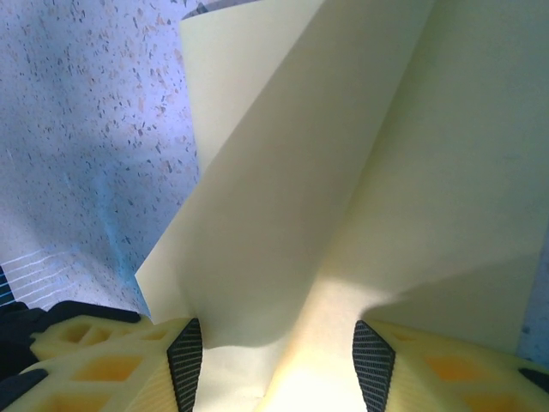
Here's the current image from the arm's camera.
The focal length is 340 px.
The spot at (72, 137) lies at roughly 182 millimetres from the camera.
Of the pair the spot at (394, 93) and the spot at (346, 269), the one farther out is the spot at (346, 269).
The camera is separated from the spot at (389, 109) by 67 millimetres.
